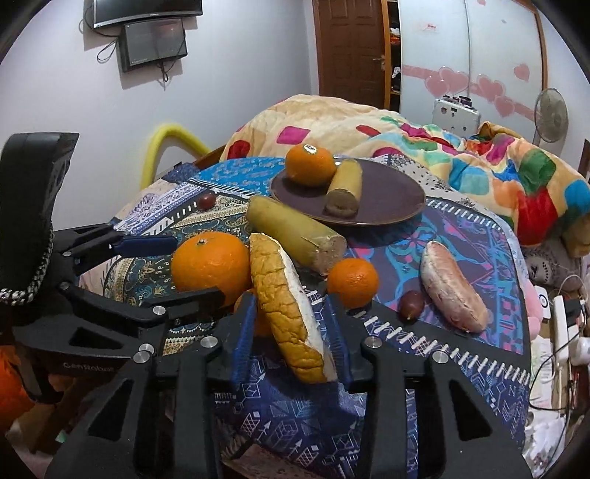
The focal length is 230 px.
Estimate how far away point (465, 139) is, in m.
0.735
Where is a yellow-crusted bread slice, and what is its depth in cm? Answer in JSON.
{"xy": [288, 306], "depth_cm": 10.6}
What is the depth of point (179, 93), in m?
1.038
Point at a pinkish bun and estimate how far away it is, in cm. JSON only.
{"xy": [454, 291], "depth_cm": 13.3}
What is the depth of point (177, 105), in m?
1.068
